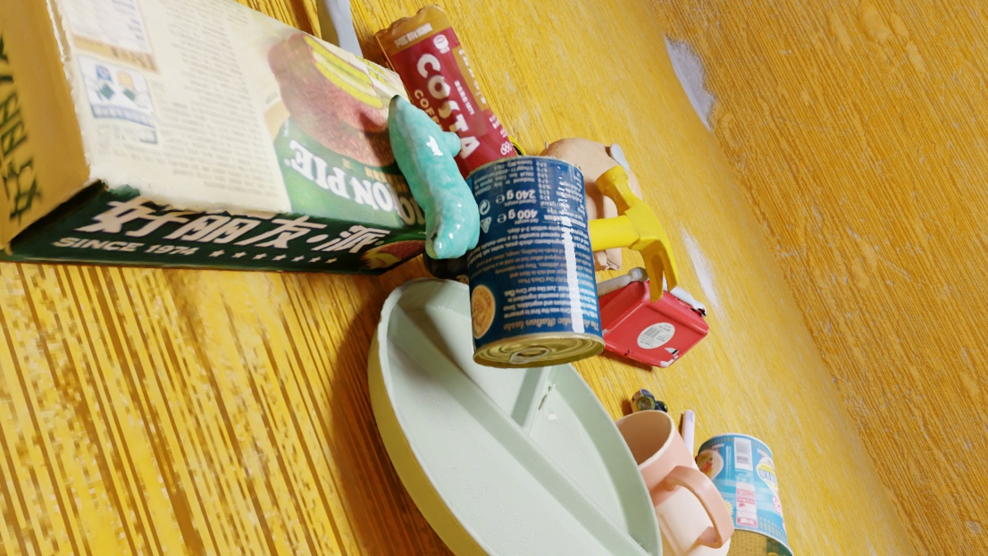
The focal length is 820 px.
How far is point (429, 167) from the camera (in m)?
0.432
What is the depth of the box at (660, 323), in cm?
82.0
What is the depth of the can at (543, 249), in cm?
48.2
